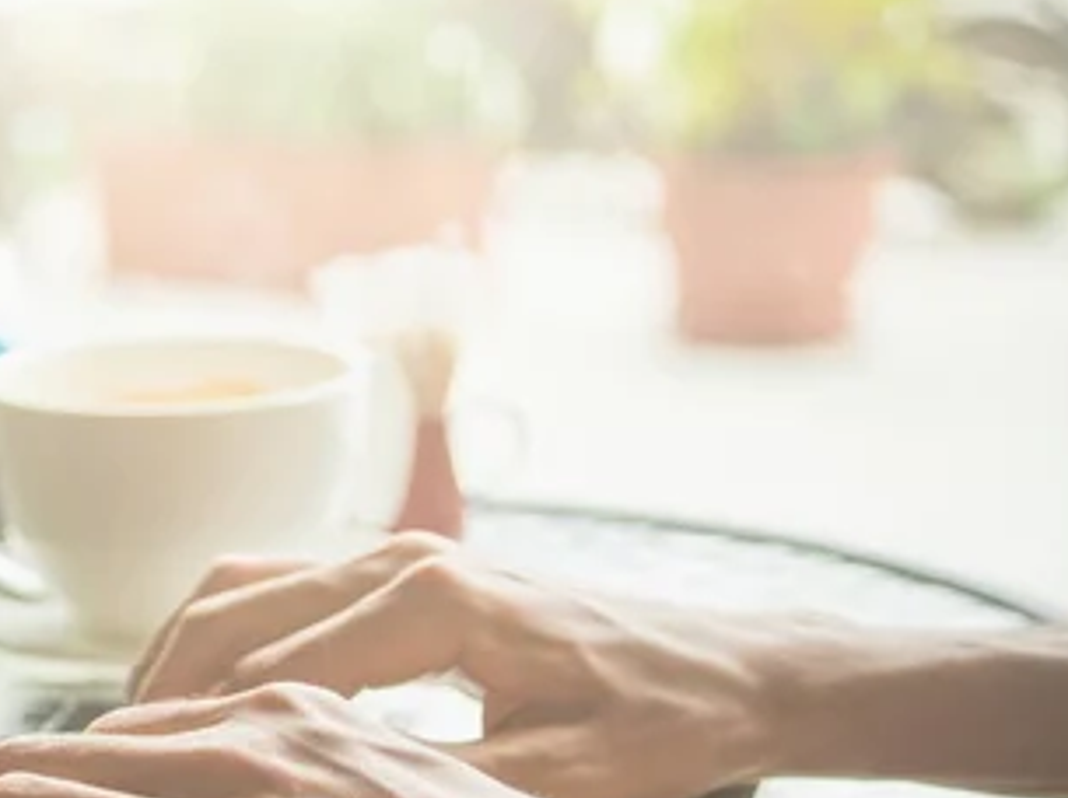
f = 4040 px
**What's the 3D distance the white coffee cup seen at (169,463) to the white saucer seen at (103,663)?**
I'd say 64 mm.

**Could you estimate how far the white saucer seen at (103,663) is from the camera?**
Approximately 1106 mm.

